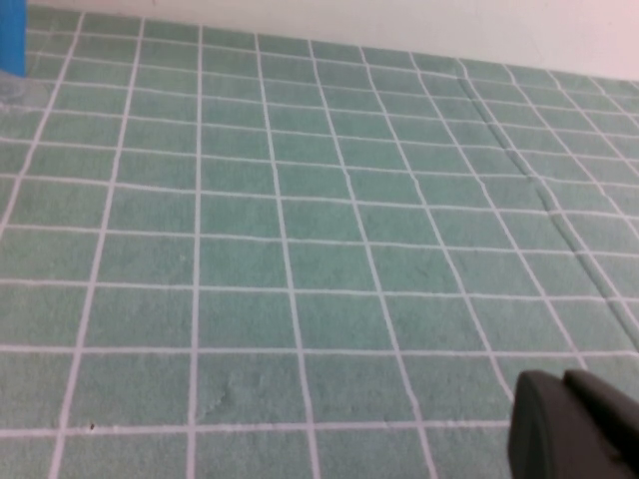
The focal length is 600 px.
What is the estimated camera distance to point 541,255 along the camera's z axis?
1.277 feet

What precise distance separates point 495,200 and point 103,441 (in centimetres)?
30.7

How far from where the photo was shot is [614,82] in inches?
25.60

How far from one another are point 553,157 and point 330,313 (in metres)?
0.283

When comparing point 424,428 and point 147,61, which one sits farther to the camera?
point 147,61

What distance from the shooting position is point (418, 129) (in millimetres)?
488

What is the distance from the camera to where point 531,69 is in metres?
0.631

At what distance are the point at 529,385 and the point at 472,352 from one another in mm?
213

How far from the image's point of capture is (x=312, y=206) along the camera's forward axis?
38.2cm

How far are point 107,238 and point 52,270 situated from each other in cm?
3.5

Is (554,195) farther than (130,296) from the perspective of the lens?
Yes

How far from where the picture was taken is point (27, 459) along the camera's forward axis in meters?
0.226

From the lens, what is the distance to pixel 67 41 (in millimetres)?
483

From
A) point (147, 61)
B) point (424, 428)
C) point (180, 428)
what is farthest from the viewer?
point (147, 61)

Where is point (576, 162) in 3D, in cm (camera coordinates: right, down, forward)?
(21.6, -7.0, 49.7)

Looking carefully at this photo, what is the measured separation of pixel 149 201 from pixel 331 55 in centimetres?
28.3

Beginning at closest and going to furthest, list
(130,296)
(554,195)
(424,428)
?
(424,428) → (130,296) → (554,195)

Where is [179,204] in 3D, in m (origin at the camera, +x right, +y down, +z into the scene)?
(-0.079, -0.026, 0.357)

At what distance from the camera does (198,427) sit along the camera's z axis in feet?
0.818

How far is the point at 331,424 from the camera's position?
10.38 inches

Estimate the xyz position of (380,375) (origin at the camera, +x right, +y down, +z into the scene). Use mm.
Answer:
(33, 61, 289)

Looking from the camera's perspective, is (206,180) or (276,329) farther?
(206,180)

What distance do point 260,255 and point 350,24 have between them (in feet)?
1.100
